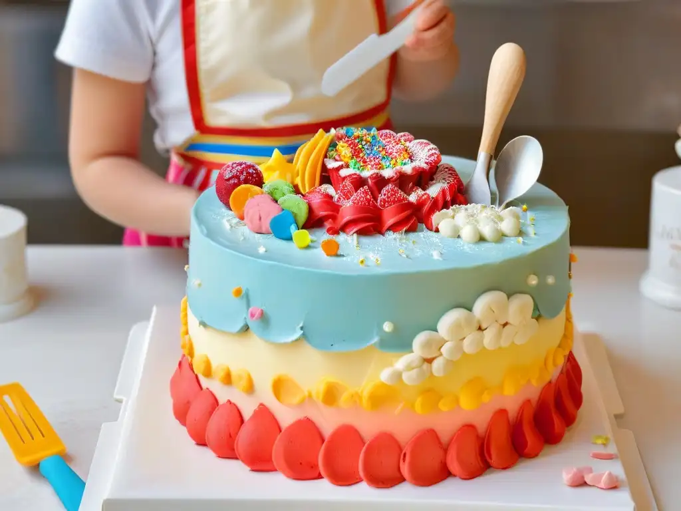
Depth of the red berry candy at (236,179) from the viewer?
84.1 centimetres

Is the spoon bowl more than 160 centimetres from where the picture was taken?
no

Compute the depth of the layered cake in camera coordinates.
76.7 centimetres

What's the distance between the spoon bowl at (517,168) and the red berry candy at (236,179)?
16.9 centimetres

